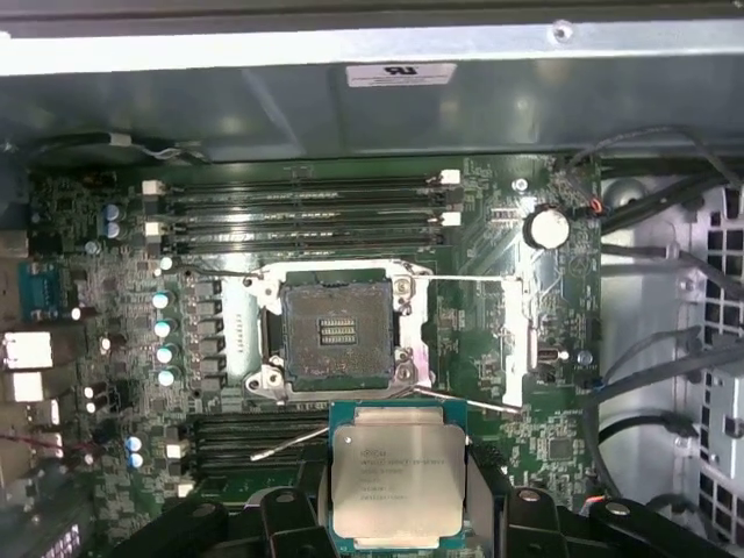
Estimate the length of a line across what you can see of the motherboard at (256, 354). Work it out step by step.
Real size ~ 30.2 cm
Opposite edges: (9, 366), (598, 338)
Size in the image = sqrt((598 - 9)**2 + (366 - 338)**2) = 590 px
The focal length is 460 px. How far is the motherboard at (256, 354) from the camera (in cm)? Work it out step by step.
Depth = focal length * real size / size in the image = 460 * 30.2 / 590 = 23.5 cm
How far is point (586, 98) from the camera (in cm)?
15.4
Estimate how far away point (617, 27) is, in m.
0.10
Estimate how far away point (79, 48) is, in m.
0.09
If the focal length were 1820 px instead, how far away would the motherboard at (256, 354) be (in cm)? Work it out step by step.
Depth = focal length * real size / size in the image = 1820 * 30.2 / 590 = 93.2 cm
